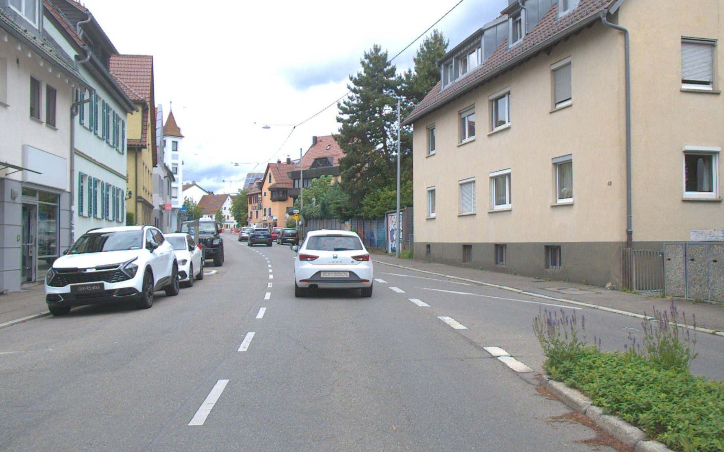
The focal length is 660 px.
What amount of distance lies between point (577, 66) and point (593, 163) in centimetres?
290

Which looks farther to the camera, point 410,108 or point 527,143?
point 410,108

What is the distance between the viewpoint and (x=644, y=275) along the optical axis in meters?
17.0

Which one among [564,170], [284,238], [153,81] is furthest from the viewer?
[284,238]

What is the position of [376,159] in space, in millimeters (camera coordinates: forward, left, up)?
(39971, -873, 3845)

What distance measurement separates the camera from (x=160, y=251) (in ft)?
47.8

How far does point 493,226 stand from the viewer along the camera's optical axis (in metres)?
24.8

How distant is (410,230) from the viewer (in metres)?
36.0

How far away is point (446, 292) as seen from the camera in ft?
54.2

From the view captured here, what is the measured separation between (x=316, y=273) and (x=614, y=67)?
10.0m

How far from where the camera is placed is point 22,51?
1629 cm

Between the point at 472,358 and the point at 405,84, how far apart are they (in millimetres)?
34550

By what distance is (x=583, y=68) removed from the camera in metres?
19.1

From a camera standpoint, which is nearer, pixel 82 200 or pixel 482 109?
pixel 82 200

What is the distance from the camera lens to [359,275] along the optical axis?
13.6 metres

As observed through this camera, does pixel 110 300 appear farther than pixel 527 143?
No

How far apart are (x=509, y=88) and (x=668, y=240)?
27.7 feet

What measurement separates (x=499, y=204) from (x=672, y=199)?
8.13 metres

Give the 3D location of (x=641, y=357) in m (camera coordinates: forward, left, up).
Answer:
(6.20, -2.64, -1.18)

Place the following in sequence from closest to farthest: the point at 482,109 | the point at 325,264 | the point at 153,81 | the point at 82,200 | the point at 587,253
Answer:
the point at 325,264
the point at 587,253
the point at 82,200
the point at 482,109
the point at 153,81

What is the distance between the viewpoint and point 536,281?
20.2m

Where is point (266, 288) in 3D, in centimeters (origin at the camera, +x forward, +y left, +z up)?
(1709, 248, -153)

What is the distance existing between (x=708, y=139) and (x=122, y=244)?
1555 centimetres
